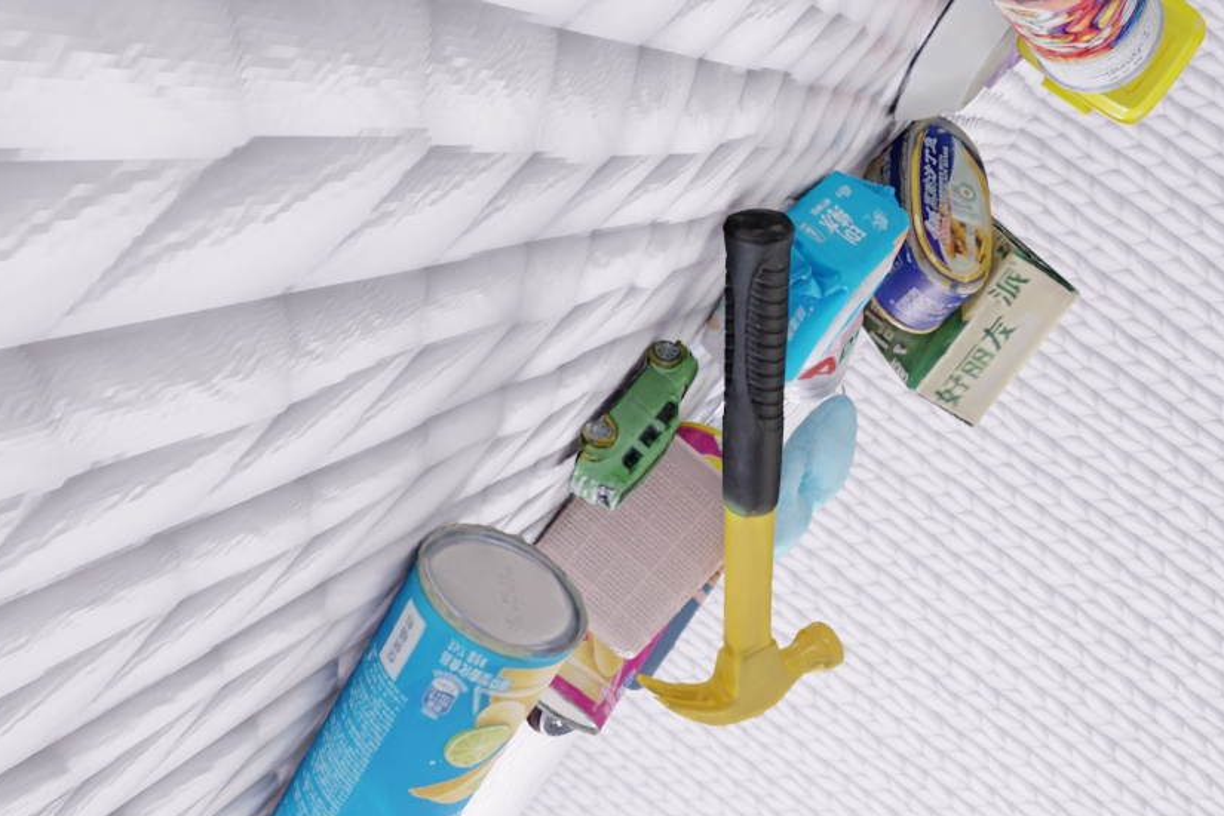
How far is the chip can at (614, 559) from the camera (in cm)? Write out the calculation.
Opposite edges: (721, 464), (529, 723)
Physical size across the line of sight ≈ 21.3 cm
Size in the image = √((721 - 529)² + (723 - 464)²) = 322 px
Focal length ≈ 1360 px
Distance = focal length · physical size / size in the image = 1360 · 21.3 / 322 = 90.0 cm
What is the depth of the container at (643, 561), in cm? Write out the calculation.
Opposite edges: (584, 607), (721, 472)
Physical size across the line of sight ≈ 10.8 cm
Size in the image = √((721 - 584)² + (607 - 472)²) = 192 px
Distance = focal length · physical size / size in the image = 1360 · 10.8 / 192 = 76.5 cm
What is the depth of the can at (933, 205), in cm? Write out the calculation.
Opposite edges: (927, 118), (931, 332)
Physical size across the line of sight ≈ 13.8 cm
Size in the image = √((931 - 927)² + (332 - 118)²) = 214 px
Distance = focal length · physical size / size in the image = 1360 · 13.8 / 214 = 87.7 cm
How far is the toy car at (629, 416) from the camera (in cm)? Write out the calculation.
Opposite edges: (693, 354), (577, 497)
Physical size across the line of sight ≈ 8.9 cm
Size in the image = √((693 - 577)² + (497 - 354)²) = 184 px
Distance = focal length · physical size / size in the image = 1360 · 8.9 / 184 = 65.8 cm
